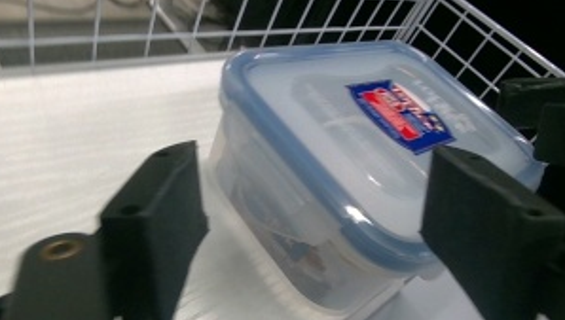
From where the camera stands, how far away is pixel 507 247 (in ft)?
0.261

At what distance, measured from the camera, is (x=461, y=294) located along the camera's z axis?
45.8 cm

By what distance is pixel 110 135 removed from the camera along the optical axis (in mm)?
423

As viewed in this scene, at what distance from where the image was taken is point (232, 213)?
394 mm

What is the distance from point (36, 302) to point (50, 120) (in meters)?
0.403

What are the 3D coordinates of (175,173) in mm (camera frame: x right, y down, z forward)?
(-24, 3, 92)

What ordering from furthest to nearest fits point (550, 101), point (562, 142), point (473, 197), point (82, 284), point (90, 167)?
point (90, 167), point (550, 101), point (562, 142), point (473, 197), point (82, 284)

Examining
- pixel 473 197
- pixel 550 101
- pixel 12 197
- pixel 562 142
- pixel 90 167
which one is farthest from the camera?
pixel 90 167

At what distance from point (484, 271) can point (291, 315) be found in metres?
0.282

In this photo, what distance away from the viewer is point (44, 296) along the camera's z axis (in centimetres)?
6.1

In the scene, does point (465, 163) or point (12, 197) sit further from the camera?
point (12, 197)

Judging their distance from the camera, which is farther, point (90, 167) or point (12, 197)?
point (90, 167)

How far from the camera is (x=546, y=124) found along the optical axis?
6.34 inches

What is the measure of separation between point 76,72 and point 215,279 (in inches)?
11.57

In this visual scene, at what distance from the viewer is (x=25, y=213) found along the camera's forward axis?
33.3 centimetres

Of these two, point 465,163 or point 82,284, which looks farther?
point 465,163

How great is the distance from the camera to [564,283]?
0.073 m

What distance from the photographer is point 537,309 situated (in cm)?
8.1

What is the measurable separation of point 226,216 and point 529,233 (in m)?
0.332

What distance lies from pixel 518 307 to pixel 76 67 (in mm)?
504

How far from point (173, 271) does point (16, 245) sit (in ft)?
0.959

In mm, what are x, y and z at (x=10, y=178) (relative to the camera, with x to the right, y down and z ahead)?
(-231, 16, 350)

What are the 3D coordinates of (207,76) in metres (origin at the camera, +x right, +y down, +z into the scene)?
(-0.100, -0.111, 0.557)
